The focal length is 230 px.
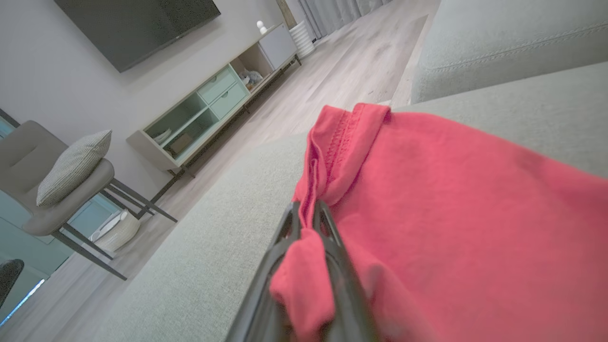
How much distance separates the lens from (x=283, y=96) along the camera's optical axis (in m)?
2.156

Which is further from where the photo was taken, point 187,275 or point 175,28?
point 175,28

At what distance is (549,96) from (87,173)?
60.87 inches

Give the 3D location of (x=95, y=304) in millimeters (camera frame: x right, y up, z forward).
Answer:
(-1170, -645, 1257)

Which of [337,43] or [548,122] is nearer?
[548,122]

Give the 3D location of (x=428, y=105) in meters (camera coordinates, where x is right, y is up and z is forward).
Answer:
(0.147, 0.100, 0.275)

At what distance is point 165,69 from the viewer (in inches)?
78.30

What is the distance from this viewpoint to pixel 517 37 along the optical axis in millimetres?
324

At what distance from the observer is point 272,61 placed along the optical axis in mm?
2413

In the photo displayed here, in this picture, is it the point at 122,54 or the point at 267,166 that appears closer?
the point at 267,166

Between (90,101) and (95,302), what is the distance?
1.379 meters

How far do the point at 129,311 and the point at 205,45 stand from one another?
259.0 centimetres

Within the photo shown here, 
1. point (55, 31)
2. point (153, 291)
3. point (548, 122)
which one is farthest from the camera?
point (55, 31)

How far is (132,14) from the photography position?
68.21 inches

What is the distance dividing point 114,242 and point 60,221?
57.5cm

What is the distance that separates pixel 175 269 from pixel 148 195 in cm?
195.1

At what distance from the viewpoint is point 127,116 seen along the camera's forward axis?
1803 millimetres

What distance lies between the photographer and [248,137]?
1857 mm

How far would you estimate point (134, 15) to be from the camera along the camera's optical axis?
174.1cm

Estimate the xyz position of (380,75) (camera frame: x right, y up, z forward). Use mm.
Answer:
(441, 662, 1352)

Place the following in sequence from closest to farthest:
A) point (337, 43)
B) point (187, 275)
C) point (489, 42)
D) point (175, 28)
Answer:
point (187, 275)
point (489, 42)
point (175, 28)
point (337, 43)

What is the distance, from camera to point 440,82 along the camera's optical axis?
402 mm

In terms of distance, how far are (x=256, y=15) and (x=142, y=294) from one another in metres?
3.195
